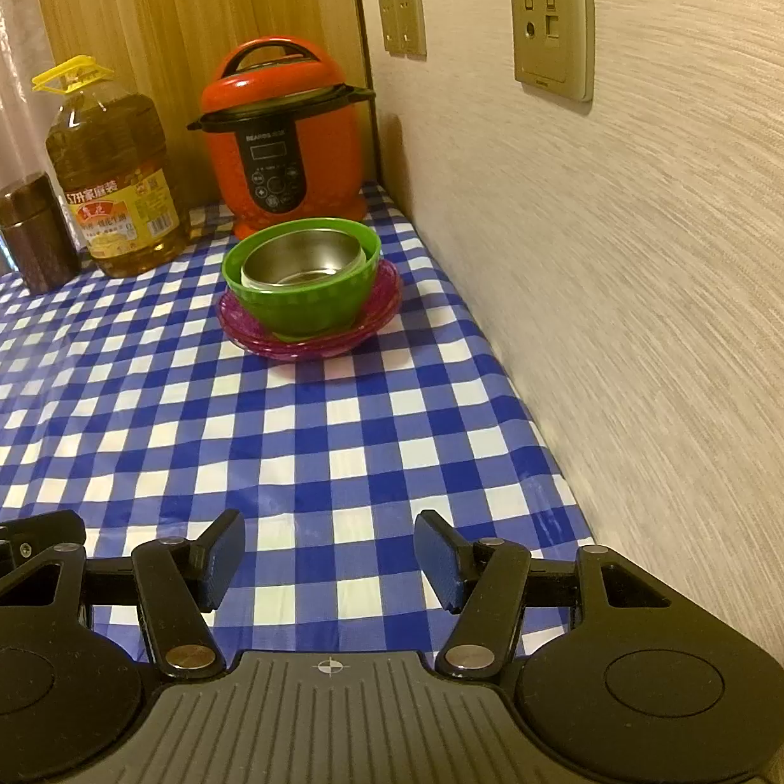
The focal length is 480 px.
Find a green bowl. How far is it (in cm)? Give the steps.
Pixel: (318, 308)
Edges: (235, 295), (378, 261)
Size in pixels = sqrt((378 - 235)^2 + (295 - 261)^2) = 147 px
Real size ≈ 12.7 cm
Depth = focal length * real size / size in pixels = 480 * 12.7 / 147 = 41.5 cm
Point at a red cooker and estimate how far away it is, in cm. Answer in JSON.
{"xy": [279, 124], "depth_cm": 50.3}
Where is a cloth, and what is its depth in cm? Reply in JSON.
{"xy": [109, 400], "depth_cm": 47.0}
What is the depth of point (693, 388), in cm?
17.3
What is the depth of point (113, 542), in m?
0.34
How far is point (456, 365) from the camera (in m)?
0.43
